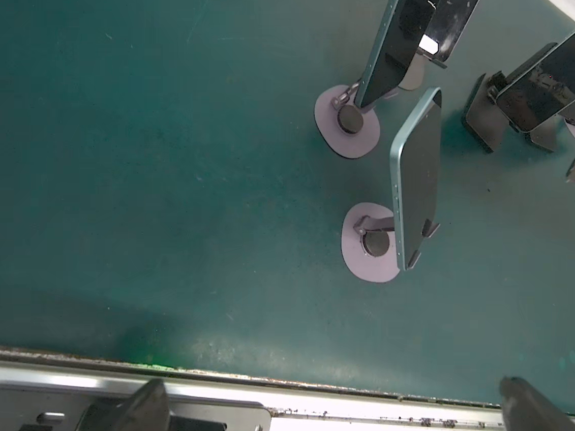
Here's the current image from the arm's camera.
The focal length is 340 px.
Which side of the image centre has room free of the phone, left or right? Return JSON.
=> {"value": "left"}
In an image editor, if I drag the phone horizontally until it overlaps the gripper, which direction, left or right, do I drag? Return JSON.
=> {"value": "left"}
